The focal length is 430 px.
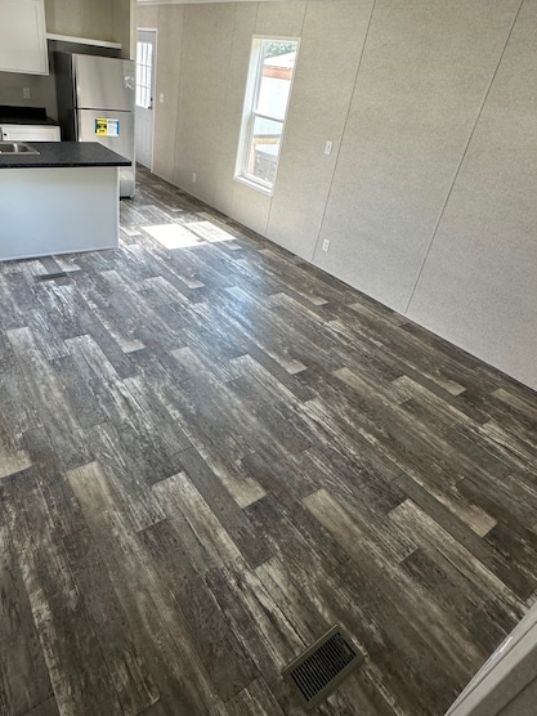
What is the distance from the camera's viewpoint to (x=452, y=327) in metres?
3.71

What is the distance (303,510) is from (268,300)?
2.10 meters

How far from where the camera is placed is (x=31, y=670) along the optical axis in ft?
4.67

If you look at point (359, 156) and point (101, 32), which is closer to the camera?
point (359, 156)

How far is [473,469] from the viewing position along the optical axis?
8.47ft

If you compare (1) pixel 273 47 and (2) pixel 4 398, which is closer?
(2) pixel 4 398

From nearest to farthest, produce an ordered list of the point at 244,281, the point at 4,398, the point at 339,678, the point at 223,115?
the point at 339,678 < the point at 4,398 < the point at 244,281 < the point at 223,115

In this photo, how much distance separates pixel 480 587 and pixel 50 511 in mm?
1857

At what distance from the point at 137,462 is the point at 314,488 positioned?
35.2 inches

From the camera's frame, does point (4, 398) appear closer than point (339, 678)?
No

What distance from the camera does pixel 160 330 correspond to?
10.2ft

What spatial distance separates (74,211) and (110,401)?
2.24 metres

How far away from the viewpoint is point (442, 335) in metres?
3.79

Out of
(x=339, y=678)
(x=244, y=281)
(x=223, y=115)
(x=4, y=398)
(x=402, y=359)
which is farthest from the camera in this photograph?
(x=223, y=115)

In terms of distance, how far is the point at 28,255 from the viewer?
368cm

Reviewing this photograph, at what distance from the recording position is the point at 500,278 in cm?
331

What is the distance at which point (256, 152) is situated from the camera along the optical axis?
5118mm

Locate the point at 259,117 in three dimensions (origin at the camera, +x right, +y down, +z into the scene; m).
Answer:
(-0.12, -2.87, 4.84)

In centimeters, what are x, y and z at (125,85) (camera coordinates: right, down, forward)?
(-171, -326, 466)

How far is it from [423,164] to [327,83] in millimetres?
1324

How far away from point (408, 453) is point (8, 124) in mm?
5162

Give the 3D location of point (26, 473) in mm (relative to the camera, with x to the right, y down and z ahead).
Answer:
(-1147, 530, 1972)

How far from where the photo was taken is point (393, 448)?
2.58 meters
